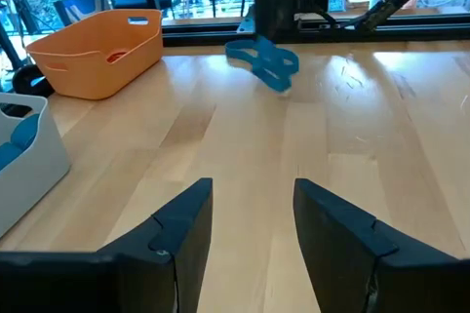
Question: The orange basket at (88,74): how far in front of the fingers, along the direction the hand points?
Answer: 0.348 meters

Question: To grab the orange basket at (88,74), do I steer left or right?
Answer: left

